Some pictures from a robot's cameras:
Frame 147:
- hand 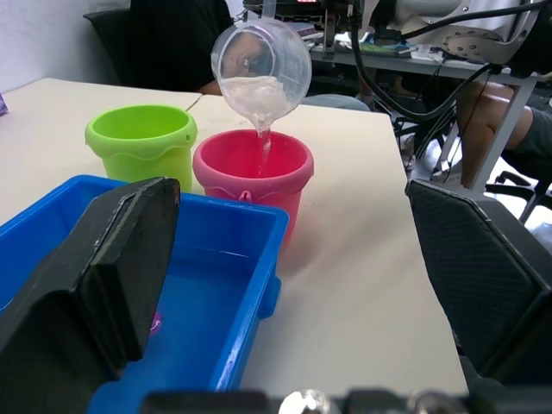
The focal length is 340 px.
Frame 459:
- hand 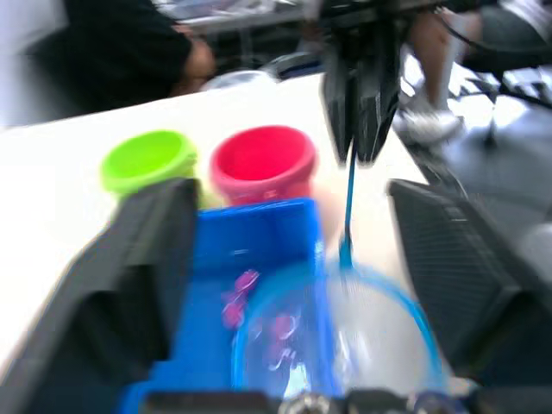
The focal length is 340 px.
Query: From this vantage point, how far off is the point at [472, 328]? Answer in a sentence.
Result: Its depth is about 0.063 metres.
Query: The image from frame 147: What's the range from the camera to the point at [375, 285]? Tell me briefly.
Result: 0.304 metres, roughly.
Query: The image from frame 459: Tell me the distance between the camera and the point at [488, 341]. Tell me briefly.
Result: 0.063 metres.
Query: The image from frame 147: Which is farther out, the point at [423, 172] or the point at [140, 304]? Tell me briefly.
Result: the point at [423, 172]
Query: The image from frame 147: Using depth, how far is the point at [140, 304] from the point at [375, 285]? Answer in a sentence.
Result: It's about 0.268 metres.
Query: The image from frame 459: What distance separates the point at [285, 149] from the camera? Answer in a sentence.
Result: Its depth is about 0.392 metres.
